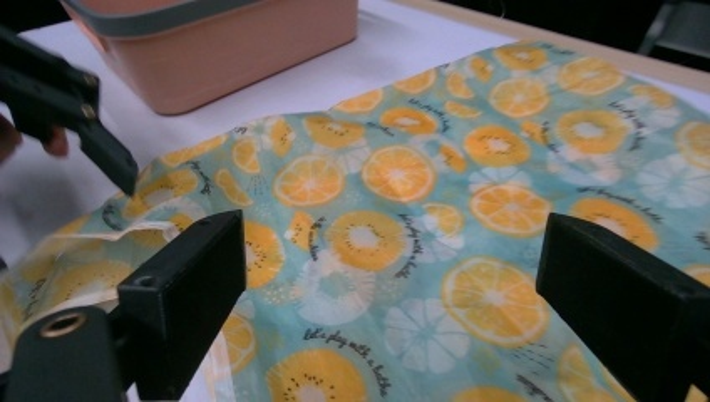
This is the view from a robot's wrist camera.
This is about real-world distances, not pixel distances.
Based on this photo, what's the distance between the point at [275, 51] and the point at [334, 27]?
Answer:
7.8 centimetres.
Say how far the point at [221, 126] is from the point at [536, 357].
Answer:
28.6 centimetres.
Let me know the depth of the point at [536, 357].
Answer:
16.7 centimetres.
I'm checking: the point at [481, 307] further than 10 centimetres from the camera?
Answer:
Yes.
what is distance between the point at [481, 307] and the point at [439, 263]
Answer:
3.3 centimetres.
Which is nearer to the camera, would you say: the point at [699, 153] or the point at [334, 27]?
Answer:
The point at [699, 153].
Say the depth of the point at [275, 51].
Answer:
35.7 centimetres.
